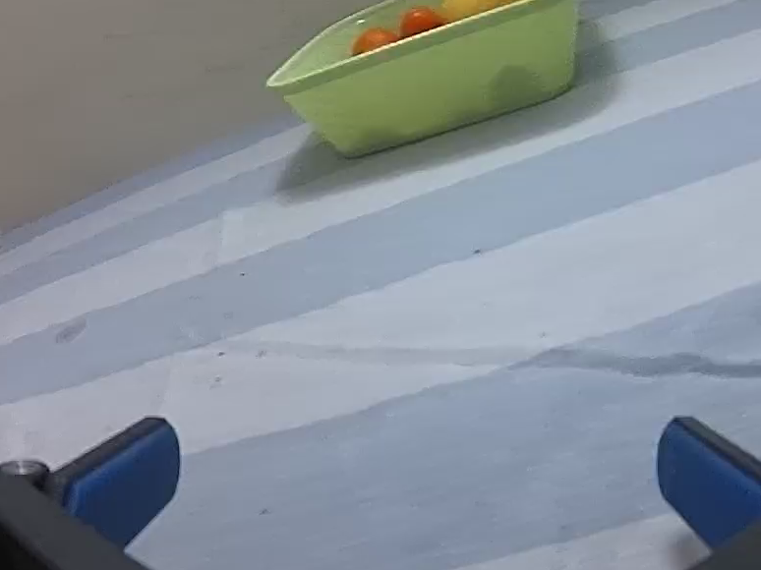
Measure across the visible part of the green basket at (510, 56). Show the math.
Physical span ≈ 15.5 cm
Edges: (292, 106), (577, 12)
Span in the image = √((577 − 292)² + (106 − 12)²) = 300 px
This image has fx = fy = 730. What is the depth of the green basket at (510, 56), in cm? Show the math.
Distance = focal length × physical span / span in the image = 730 × 15.5 / 300 = 37.7 cm
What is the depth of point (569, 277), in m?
0.240
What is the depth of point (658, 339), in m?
0.200
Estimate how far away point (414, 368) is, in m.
0.232
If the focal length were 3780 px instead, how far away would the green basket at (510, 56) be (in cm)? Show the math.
Distance = focal length × physical span / span in the image = 3780 × 15.5 / 300 = 195.3 cm
